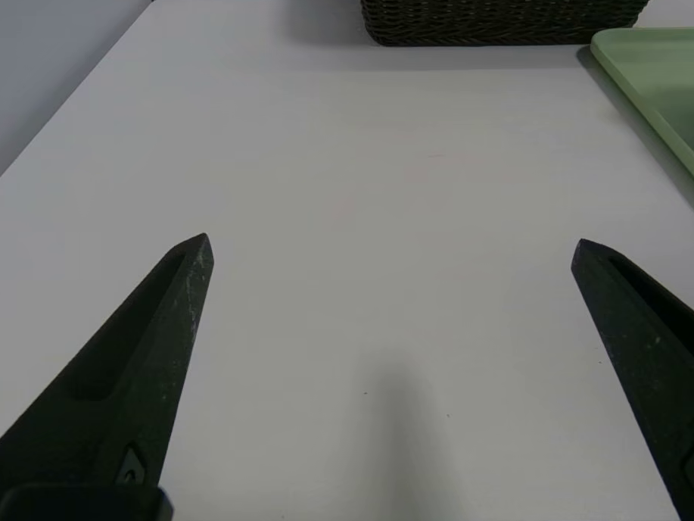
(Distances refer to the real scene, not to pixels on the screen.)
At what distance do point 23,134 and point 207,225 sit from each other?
19.4cm

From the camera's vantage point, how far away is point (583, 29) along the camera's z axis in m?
0.424

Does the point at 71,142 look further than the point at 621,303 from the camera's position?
Yes

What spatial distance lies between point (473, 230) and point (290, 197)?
0.105m

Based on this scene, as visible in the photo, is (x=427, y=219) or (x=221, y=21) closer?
(x=427, y=219)

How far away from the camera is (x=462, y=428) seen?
0.181m

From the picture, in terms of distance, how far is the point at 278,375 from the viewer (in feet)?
0.654

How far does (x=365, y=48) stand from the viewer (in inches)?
17.32

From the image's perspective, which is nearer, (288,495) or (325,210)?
(288,495)

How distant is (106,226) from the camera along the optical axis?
27.1 centimetres

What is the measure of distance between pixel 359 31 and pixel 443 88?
0.459 feet

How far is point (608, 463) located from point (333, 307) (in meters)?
0.124

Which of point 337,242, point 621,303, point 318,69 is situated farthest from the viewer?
point 318,69

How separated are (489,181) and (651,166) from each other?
0.347ft

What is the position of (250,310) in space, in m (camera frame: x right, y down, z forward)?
(-0.044, 0.023, 0.225)

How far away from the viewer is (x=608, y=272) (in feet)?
0.349

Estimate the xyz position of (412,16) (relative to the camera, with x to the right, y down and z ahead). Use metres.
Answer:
(0.056, -0.206, 0.411)

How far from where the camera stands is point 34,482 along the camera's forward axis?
0.202 ft

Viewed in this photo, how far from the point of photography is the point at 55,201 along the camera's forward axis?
0.951ft

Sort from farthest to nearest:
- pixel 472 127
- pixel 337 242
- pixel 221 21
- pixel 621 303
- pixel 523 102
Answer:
pixel 221 21 > pixel 523 102 > pixel 472 127 > pixel 337 242 > pixel 621 303

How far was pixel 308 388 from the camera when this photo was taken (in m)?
0.195

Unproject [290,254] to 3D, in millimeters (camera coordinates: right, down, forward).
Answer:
(-29, -3, 251)

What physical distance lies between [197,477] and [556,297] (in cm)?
17.0
